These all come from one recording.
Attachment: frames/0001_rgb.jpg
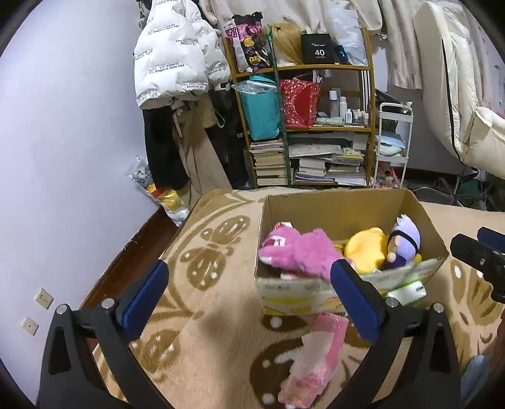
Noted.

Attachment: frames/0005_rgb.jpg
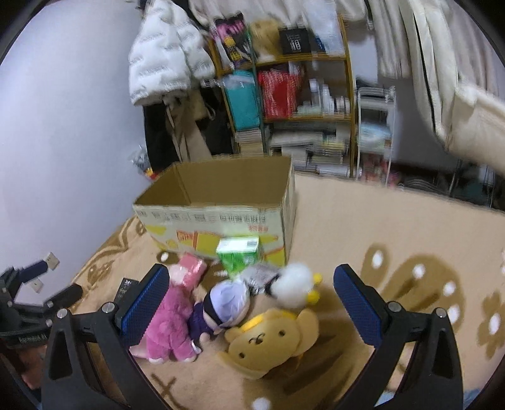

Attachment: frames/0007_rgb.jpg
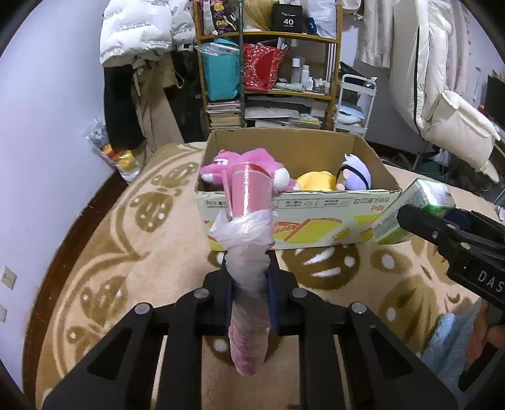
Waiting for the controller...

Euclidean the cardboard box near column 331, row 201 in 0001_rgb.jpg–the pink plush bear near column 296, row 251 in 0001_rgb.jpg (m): 0.13
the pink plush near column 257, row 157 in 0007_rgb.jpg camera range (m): 0.19
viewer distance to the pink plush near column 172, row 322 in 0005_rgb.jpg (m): 0.20
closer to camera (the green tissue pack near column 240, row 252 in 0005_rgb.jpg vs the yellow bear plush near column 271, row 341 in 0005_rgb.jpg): yellow bear plush
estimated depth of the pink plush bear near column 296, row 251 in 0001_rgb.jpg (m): 0.19
